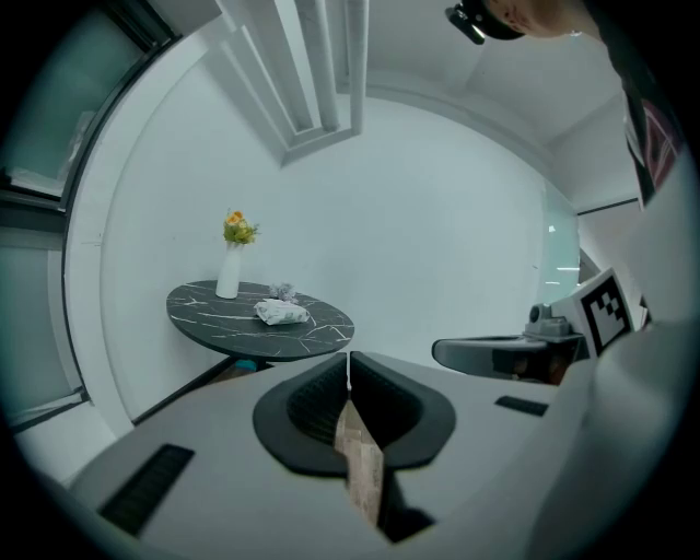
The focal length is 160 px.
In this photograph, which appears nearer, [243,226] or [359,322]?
[243,226]

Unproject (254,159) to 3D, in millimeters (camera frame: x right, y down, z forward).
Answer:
(-580, -720, 805)

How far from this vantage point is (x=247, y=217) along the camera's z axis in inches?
36.85

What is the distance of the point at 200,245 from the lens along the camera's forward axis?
0.644 meters

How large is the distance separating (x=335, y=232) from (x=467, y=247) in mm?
972

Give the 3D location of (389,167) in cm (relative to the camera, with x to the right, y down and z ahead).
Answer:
(30.0, -79.6, 106.5)

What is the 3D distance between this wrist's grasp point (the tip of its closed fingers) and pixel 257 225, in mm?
762

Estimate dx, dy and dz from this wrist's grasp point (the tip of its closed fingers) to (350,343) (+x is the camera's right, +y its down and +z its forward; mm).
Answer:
(3, 417, 985)

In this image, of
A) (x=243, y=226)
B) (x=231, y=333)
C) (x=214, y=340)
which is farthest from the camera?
(x=243, y=226)

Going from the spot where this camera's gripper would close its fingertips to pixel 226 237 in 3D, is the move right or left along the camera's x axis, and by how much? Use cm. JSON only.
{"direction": "left", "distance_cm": 50.6}

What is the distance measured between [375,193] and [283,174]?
71.6 centimetres

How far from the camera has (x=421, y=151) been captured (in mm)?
1054

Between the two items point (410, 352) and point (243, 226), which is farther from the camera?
point (410, 352)

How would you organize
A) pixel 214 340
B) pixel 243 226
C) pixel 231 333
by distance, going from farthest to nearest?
pixel 243 226 → pixel 231 333 → pixel 214 340

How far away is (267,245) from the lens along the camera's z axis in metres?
1.113

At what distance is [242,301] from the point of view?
639mm

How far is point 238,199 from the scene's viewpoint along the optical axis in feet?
2.665

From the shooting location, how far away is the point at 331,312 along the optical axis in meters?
0.869

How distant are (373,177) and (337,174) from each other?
26.1cm

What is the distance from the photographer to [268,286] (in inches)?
41.89

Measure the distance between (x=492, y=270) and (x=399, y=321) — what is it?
33.66 inches

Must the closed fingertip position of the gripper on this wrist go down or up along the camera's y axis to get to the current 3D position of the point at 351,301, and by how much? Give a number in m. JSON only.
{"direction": "down", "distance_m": 0.114}

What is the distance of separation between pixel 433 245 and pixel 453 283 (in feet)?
1.022

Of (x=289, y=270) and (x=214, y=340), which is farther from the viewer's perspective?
(x=289, y=270)

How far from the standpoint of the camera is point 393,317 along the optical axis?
1084 mm

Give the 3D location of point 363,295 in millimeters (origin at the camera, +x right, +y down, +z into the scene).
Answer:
(98, 130, 1087)

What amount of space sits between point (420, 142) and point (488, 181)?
66.6 cm
